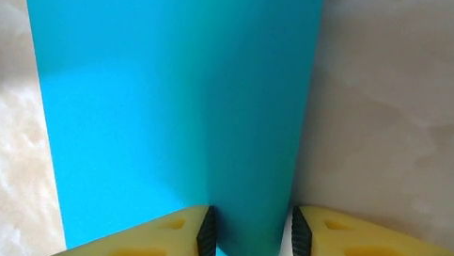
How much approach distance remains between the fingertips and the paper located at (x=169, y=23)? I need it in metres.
0.016 metres.
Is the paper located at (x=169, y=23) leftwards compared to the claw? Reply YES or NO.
YES.
